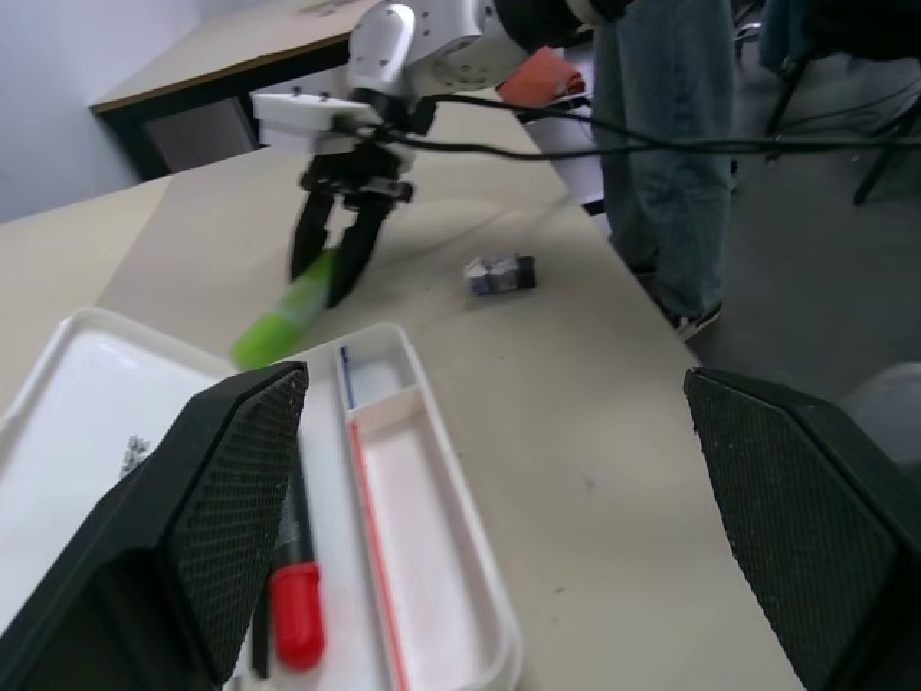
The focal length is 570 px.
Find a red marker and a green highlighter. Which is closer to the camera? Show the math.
Red marker: pixel (298, 634), depth ≈ 20.0 cm
Green highlighter: pixel (277, 331), depth ≈ 35.0 cm
Compare the depths: 20.0 < 35.0
Answer: red marker
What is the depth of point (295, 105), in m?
0.289
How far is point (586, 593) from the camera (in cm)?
19.7
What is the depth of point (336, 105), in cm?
29.2
